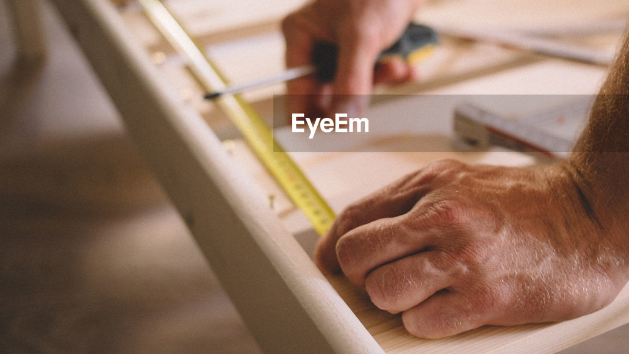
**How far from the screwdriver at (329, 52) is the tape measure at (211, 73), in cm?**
The distance is about 8.3 cm.

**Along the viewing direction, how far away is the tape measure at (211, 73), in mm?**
Maybe 672 mm.

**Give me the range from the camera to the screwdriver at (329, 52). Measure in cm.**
The screwdriver at (329, 52) sits about 65.3 cm away.

